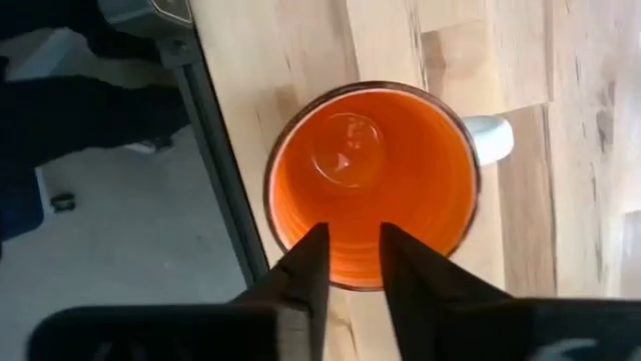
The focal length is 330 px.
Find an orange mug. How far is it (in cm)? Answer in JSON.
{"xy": [373, 181], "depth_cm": 22.3}
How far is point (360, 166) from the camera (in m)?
0.225
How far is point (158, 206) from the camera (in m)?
1.044
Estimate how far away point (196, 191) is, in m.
1.035
